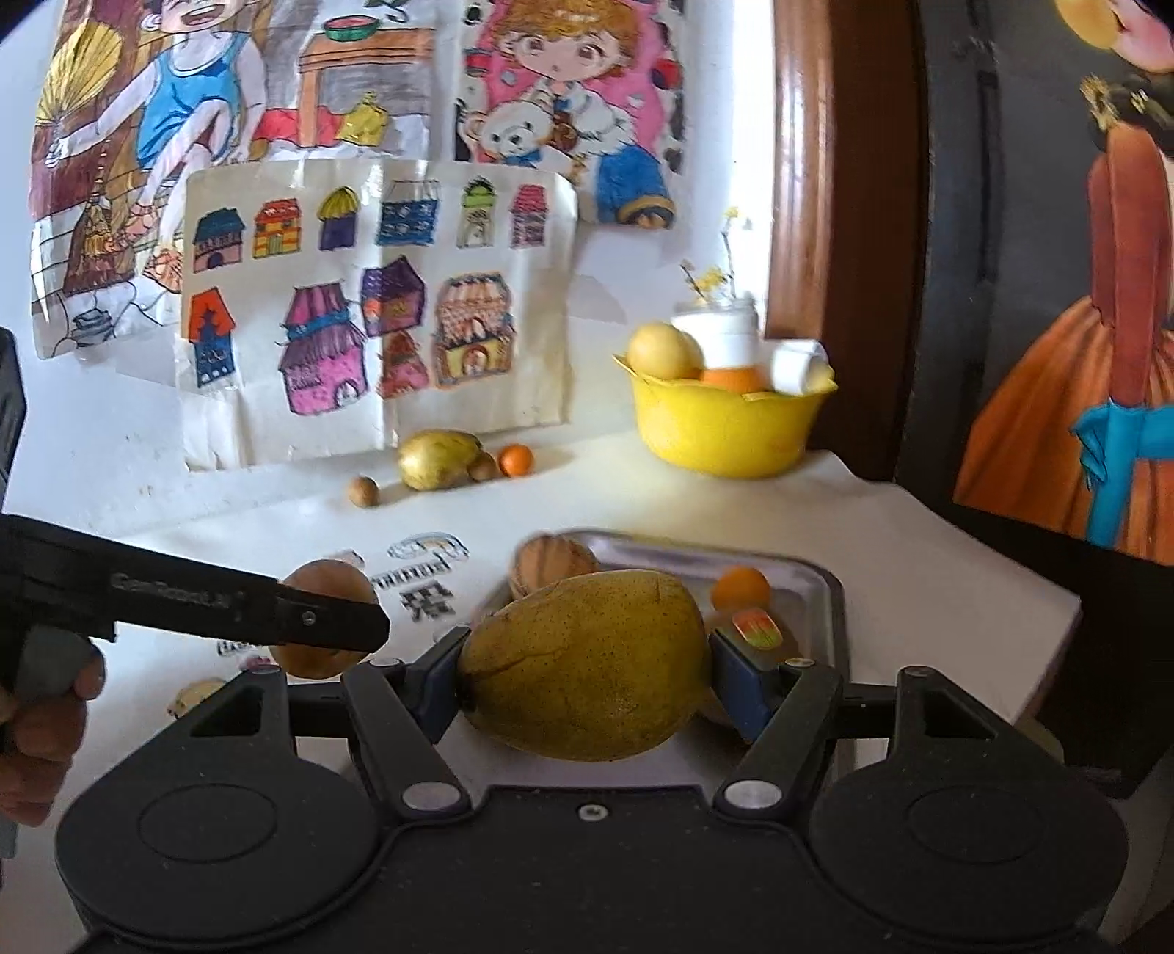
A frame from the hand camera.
longest side of the yellow fruit at pixel (662, 352) (meters)	0.066
the oval yellow-green mango at pixel (593, 667)_width (meters)	0.055
more remote of the small orange at pixel (743, 588) and the yellow bowl at pixel (695, 425)	yellow bowl
